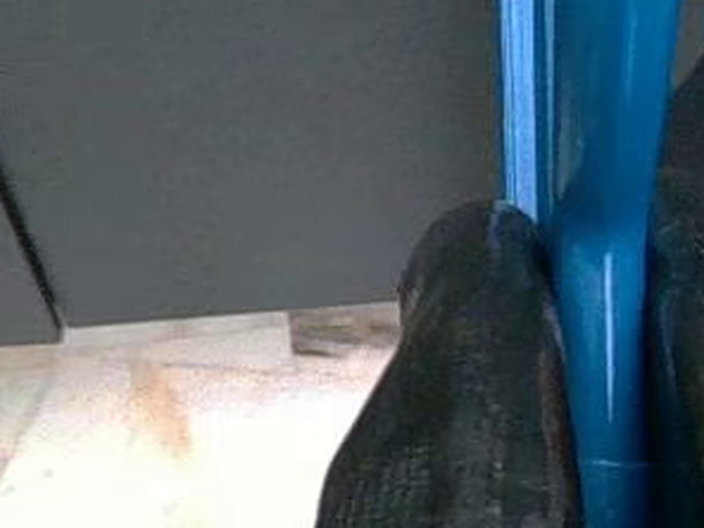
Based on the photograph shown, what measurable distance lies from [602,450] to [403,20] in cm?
47.7

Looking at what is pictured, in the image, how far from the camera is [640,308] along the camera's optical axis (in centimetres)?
7.1

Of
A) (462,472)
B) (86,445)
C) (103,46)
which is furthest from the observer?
(86,445)

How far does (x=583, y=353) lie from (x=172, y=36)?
0.487m

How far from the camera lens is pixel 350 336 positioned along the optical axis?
100.8cm

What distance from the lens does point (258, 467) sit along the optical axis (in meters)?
0.917

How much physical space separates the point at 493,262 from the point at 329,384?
90.7 cm

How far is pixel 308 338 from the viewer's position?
3.310ft

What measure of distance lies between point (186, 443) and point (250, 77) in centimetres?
48.5

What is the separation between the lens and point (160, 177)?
0.612m

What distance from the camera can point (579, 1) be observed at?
0.064 metres

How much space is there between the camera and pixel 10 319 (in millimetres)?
716

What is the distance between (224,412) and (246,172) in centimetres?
40.5

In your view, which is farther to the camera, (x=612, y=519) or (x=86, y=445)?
(x=86, y=445)

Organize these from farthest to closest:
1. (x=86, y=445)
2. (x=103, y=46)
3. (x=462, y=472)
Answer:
(x=86, y=445) → (x=103, y=46) → (x=462, y=472)

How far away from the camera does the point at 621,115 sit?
66mm

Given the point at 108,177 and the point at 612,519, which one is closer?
the point at 612,519

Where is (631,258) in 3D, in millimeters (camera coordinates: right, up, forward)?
(21, 0, 71)

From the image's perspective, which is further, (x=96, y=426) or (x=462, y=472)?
(x=96, y=426)

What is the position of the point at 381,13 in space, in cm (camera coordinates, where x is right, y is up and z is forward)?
(1.7, 13.3, 52.1)

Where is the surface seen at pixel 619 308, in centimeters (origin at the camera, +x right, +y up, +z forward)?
(2.0, -0.3, 7.1)

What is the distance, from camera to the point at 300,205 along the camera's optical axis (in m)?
0.638
